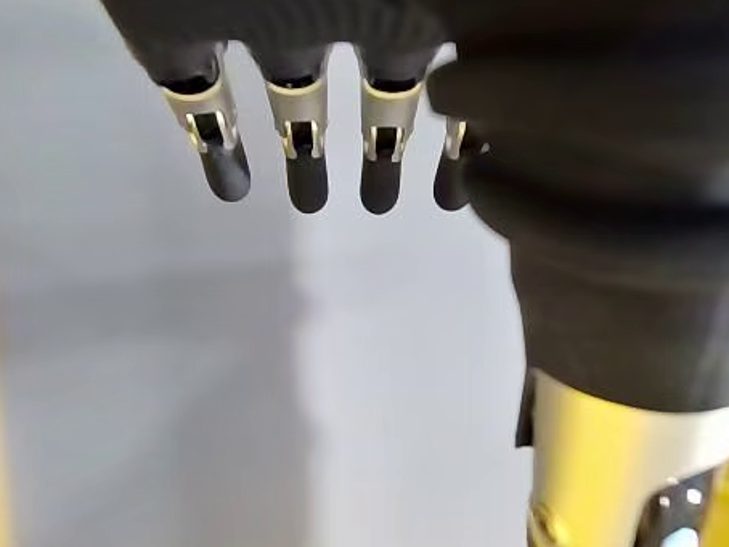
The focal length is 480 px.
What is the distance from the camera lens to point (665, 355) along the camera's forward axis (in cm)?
17.5

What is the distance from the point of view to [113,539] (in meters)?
0.538

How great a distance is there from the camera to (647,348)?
176mm

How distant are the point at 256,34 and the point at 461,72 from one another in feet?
0.163

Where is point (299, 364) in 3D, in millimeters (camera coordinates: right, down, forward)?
(-89, 127, 654)

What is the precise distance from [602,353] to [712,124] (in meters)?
0.121

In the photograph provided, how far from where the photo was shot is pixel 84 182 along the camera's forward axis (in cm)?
56.2

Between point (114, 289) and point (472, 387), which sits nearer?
point (114, 289)

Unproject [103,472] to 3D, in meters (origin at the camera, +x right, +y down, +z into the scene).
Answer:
(-0.302, 0.230, 0.540)

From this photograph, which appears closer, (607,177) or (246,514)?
(607,177)

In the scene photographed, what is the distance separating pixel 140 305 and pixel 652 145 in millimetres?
581

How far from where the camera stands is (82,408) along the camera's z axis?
0.537 m

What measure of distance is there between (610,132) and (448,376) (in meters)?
0.691

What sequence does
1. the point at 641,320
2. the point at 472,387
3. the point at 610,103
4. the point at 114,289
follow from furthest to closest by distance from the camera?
1. the point at 472,387
2. the point at 114,289
3. the point at 641,320
4. the point at 610,103

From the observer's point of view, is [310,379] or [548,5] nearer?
[548,5]

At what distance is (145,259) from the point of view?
58.1 cm

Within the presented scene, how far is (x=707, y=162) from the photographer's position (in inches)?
3.70

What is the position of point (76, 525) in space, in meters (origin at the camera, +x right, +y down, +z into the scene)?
(-0.327, 0.286, 0.524)

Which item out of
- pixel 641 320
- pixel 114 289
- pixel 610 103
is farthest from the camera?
pixel 114 289

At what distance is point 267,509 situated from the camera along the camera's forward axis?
0.622 m

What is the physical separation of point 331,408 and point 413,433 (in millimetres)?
145

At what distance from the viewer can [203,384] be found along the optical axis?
59.7 centimetres

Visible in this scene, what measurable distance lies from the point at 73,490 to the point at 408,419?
44.3 cm
